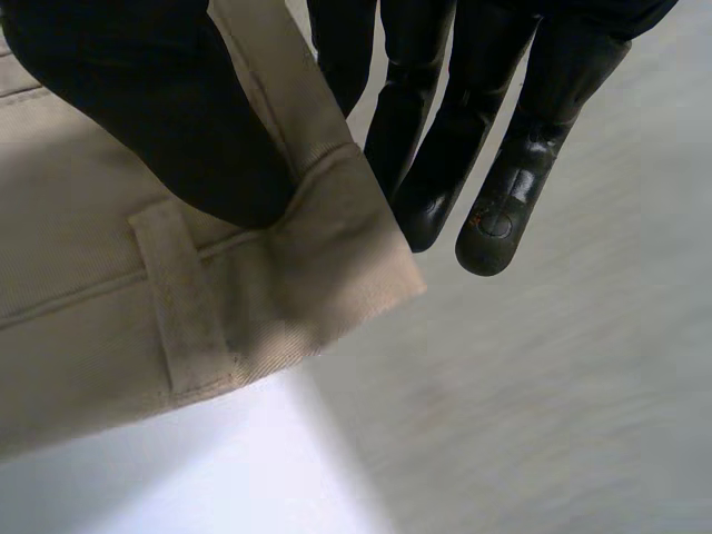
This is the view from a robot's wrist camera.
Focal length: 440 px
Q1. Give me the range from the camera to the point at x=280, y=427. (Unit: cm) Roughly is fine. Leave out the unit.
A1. 54

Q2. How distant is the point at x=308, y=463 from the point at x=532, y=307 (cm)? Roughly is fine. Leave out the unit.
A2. 34

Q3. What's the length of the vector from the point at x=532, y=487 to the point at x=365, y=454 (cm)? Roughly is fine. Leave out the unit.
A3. 22

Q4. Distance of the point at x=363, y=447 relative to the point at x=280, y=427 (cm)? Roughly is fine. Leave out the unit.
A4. 14

